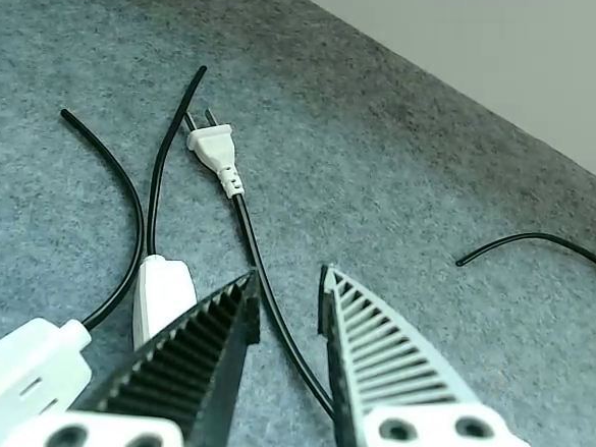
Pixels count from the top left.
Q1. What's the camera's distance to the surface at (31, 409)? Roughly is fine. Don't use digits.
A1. Six inches

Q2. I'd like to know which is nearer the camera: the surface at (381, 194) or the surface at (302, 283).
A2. The surface at (302, 283)

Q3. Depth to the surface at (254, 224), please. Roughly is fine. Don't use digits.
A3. Nine inches

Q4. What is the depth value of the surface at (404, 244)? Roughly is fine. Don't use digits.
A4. Eleven inches

